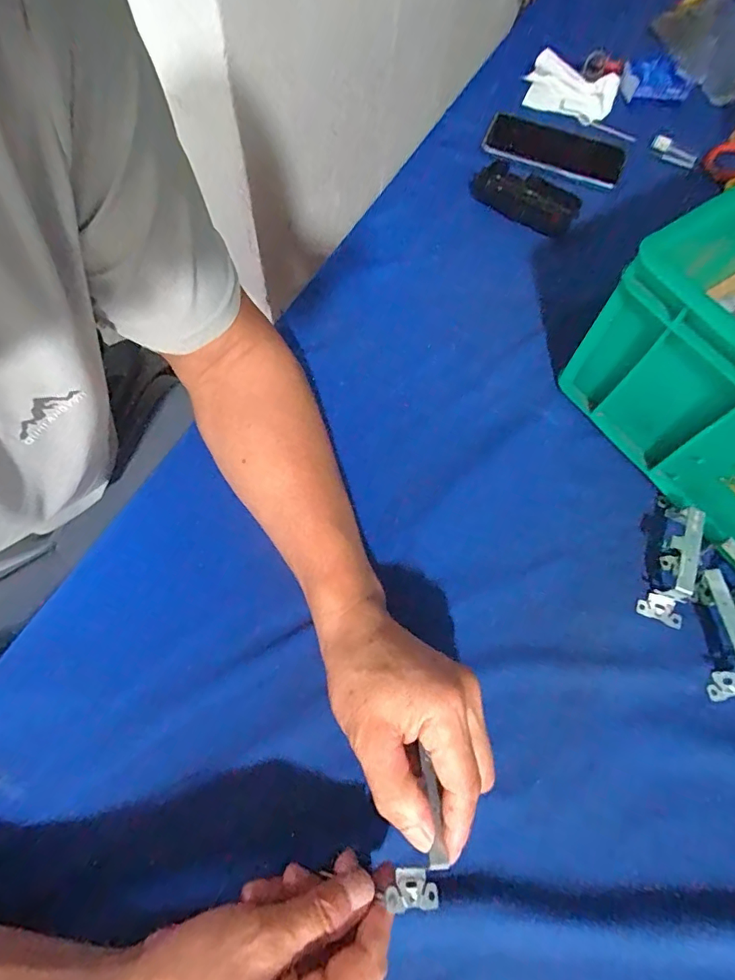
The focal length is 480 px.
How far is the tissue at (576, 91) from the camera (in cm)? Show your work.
Opposite edges: (526, 76), (611, 109)
Physical size ≈ 11.8 cm
Size in pixels = √((611 − 526)² + (109 − 76)²) = 91 px
Depth = focal length × physical size ÷ size in pixels = 480 × 11.8 ÷ 91 = 62.2 cm
